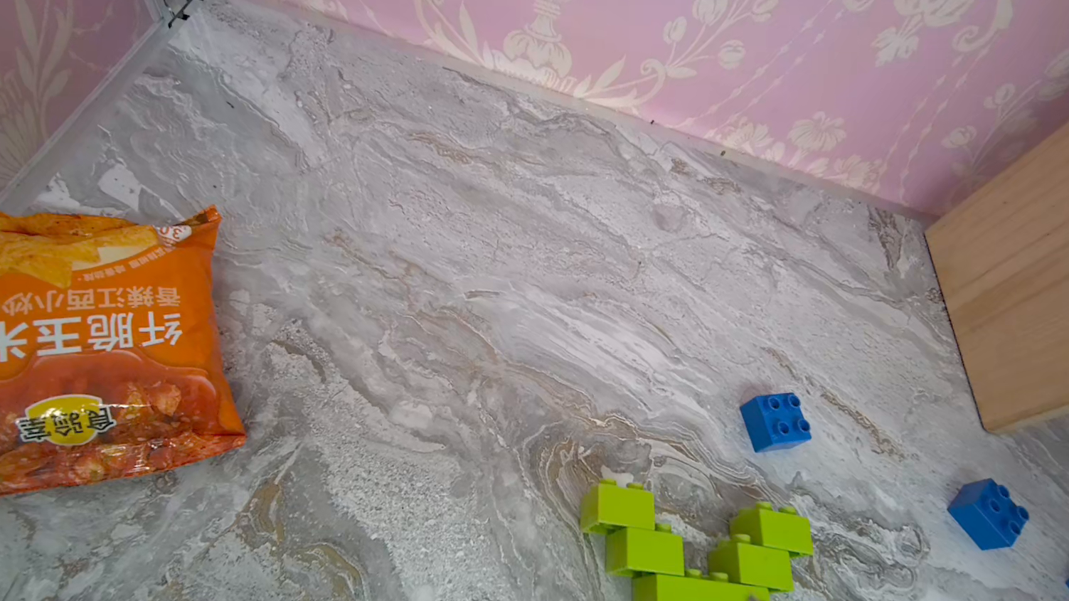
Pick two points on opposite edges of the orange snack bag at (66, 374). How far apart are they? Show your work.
Physical size ≈ 12.8 cm
Edges: (64, 485), (71, 215)
Size in pixels = √((71 - 64)² + (485 - 215)²) = 270 px
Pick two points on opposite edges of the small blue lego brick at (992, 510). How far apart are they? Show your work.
Physical size ≈ 3.6 cm
Edges: (968, 533), (1008, 496)
Size in pixels = √((1008 - 968)² + (533 - 496)²) = 54 px
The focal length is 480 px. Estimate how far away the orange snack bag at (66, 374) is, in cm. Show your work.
Distance = focal length · physical size / size in pixels = 480 · 12.8 / 270 = 22.8 cm
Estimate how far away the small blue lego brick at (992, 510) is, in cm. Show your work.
Distance = focal length · physical size / size in pixels = 480 · 3.6 / 54 = 32.0 cm
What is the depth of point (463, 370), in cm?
30.3
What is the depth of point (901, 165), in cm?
48.4
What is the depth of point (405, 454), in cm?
27.3
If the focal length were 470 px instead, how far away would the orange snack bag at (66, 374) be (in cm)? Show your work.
Distance = focal length · physical size / size in pixels = 470 · 12.8 / 270 = 22.3 cm
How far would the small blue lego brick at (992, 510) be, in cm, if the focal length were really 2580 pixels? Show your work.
Distance = focal length · physical size / size in pixels = 2580 · 3.6 / 54 = 172.0 cm
